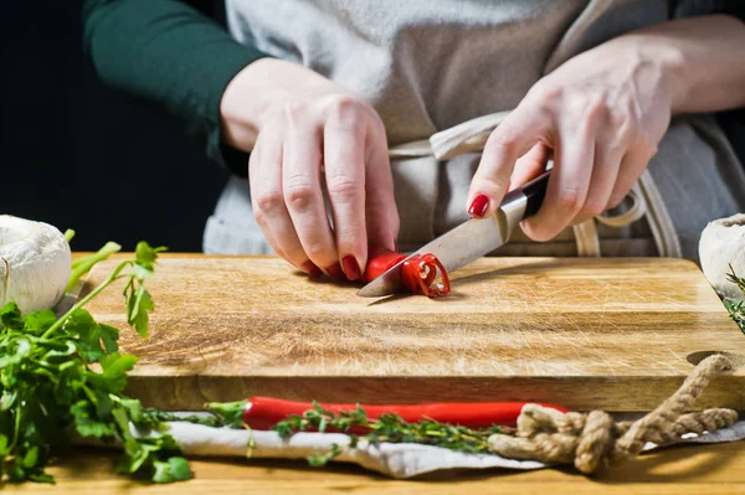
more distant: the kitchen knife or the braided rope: kitchen knife
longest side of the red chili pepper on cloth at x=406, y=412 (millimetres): 169
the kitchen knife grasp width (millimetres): 23
